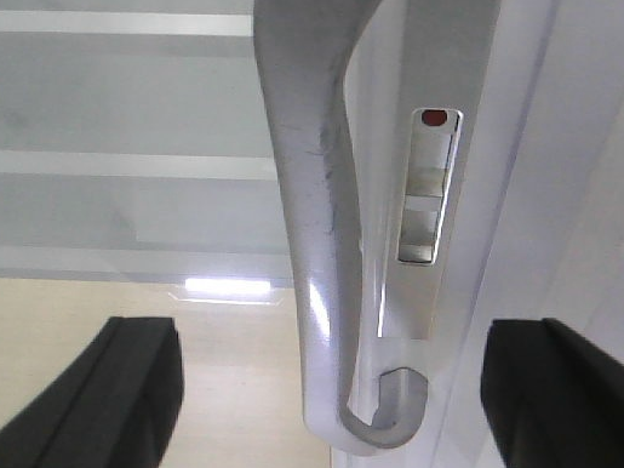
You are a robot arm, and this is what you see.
[INFO] can see the handle: Y
